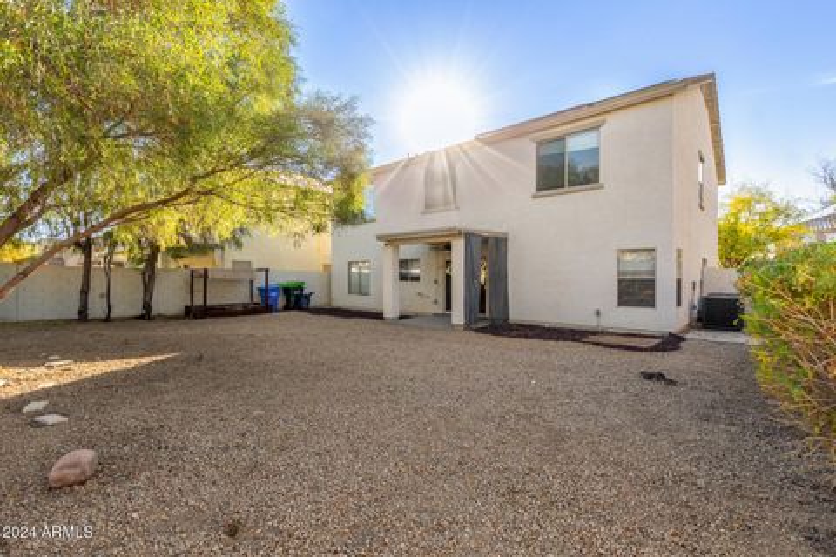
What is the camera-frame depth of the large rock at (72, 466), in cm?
285.0
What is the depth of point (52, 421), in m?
3.96
